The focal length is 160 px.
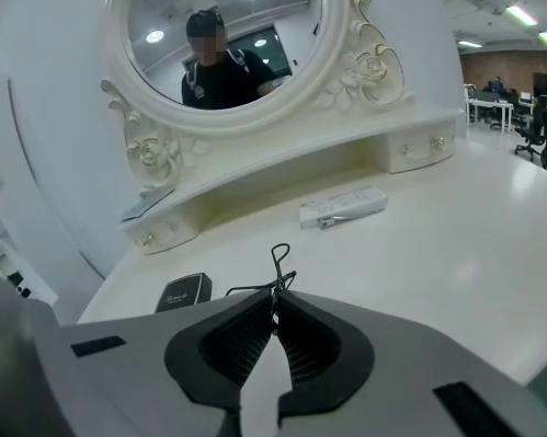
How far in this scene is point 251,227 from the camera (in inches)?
10.76

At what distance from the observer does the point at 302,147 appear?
0.23 meters

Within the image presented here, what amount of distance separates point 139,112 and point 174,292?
14.70 inches

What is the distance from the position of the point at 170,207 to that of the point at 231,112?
0.21 m

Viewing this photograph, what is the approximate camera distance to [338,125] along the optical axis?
0.975 feet

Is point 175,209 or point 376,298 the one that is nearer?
point 376,298

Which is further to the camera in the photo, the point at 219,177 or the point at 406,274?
the point at 219,177

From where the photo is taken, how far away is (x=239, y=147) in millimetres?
325

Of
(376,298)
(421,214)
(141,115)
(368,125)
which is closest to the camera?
(376,298)

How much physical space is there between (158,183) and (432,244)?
1.661ft

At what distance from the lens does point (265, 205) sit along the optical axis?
320 mm

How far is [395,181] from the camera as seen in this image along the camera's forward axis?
0.23 meters

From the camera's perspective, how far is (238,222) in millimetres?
302

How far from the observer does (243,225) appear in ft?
0.94

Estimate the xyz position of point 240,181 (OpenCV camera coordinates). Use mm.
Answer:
(-74, -82, 359)

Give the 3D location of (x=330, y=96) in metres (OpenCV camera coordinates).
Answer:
(0.112, -0.241, 0.269)

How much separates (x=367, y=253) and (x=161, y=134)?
0.43 meters

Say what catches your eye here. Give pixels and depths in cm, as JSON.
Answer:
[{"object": "compact", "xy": [184, 290], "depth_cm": 17.0}, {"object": "curler", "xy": [278, 257], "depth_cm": 19.3}]
